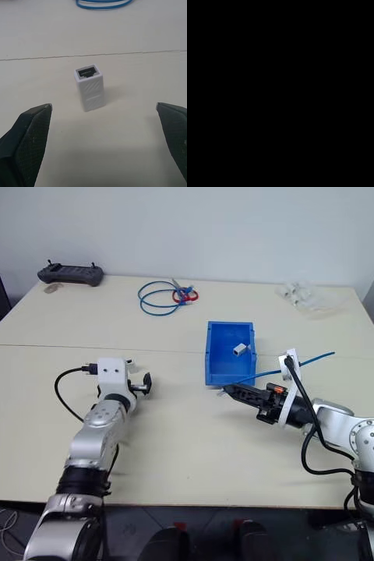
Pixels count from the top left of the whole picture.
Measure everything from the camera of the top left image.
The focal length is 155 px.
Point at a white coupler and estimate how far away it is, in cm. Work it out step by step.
Position in the image: (88, 88)
Endpoints: (79, 91), (103, 84)
Span in pixels = sqrt((103 - 79)**2 + (91 - 84)**2) = 25 px
Actual span ~ 2.0 cm
Distance = focal length * actual span / span in pixels = 155 * 2.0 / 25 = 12.4 cm
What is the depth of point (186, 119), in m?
0.071
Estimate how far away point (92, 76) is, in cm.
12.4
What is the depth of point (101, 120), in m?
0.134
